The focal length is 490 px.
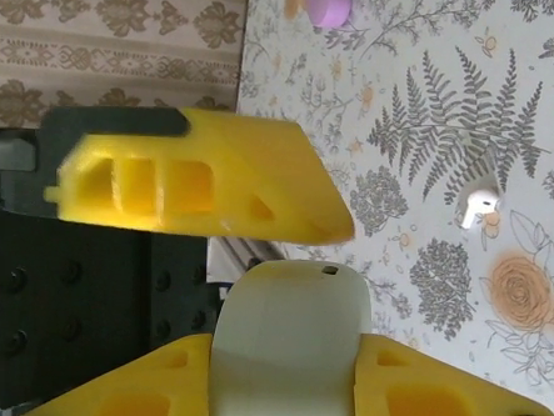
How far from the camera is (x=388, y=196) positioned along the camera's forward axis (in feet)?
1.21

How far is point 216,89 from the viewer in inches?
29.73

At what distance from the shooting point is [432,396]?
74 mm

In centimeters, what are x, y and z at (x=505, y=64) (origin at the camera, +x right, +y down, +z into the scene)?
(12.8, -8.0, 26.7)

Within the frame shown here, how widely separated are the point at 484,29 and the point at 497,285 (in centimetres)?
14.9

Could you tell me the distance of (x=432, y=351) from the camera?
32.9 centimetres

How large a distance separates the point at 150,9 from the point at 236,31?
13.2cm

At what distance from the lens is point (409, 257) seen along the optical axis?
1.143 feet

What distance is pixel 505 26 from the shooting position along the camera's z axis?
0.872 feet

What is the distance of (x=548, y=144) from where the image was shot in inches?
9.66

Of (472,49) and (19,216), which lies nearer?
(19,216)

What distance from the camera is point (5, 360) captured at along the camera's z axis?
0.13 metres

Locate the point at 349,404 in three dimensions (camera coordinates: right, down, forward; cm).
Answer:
(1.1, 3.1, 7.9)

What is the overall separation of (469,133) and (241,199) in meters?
0.25

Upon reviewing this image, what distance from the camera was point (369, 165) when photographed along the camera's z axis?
392mm

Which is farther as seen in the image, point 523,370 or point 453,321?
point 453,321

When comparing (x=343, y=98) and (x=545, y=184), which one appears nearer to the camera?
(x=545, y=184)

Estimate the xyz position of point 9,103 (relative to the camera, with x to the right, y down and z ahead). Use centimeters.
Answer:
(-36.7, -14.4, 65.5)

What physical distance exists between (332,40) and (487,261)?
25.4cm

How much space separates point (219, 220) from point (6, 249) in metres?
0.07

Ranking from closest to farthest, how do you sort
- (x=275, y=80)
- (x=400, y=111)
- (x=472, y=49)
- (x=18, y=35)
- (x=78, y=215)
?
1. (x=78, y=215)
2. (x=472, y=49)
3. (x=400, y=111)
4. (x=275, y=80)
5. (x=18, y=35)

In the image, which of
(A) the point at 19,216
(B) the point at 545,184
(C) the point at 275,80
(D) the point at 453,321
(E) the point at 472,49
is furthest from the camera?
(C) the point at 275,80

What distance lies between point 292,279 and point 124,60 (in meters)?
0.68
